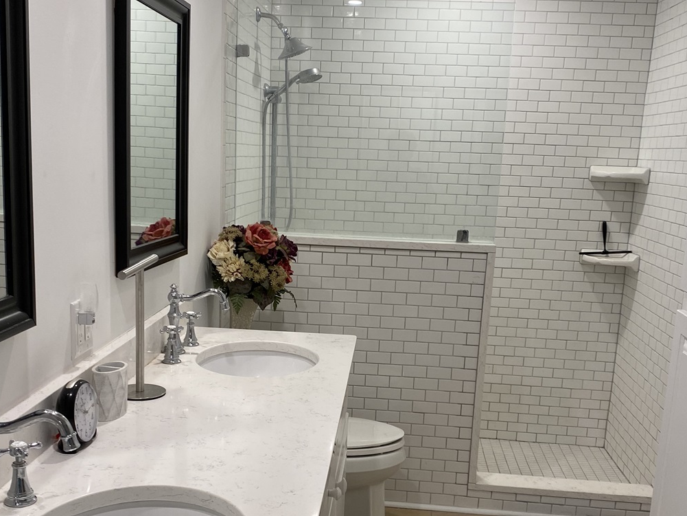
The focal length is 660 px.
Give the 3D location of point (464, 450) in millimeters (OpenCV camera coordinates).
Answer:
(569, 901, 3081)

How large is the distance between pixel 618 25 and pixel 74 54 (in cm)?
307

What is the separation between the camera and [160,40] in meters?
1.95

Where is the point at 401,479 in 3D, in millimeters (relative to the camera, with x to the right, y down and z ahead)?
(279, 1059, 3140)

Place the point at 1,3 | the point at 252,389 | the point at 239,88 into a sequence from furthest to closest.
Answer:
1. the point at 239,88
2. the point at 252,389
3. the point at 1,3

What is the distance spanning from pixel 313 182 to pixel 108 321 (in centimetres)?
146

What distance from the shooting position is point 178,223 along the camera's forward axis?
7.19ft

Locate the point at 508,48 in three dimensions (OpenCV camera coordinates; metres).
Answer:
(0.73, -0.92, 2.91)

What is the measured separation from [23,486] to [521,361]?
3.20 m

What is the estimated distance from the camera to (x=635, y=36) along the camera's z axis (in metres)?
3.58

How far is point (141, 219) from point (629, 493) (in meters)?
2.61

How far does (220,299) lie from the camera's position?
2.04 m

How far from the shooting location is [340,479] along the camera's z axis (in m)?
1.97

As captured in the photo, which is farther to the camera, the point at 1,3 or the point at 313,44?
the point at 313,44

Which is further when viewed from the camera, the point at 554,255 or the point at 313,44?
the point at 554,255

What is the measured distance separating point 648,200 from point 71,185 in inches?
117

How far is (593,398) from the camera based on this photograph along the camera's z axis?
3.87 m

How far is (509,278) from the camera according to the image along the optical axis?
382cm

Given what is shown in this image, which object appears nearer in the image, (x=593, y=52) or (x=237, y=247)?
(x=237, y=247)

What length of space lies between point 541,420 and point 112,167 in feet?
10.1

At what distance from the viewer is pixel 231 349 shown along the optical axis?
217cm

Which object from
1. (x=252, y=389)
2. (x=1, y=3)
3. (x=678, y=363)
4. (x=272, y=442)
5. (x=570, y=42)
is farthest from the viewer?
(x=570, y=42)

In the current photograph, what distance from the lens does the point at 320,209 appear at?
303cm
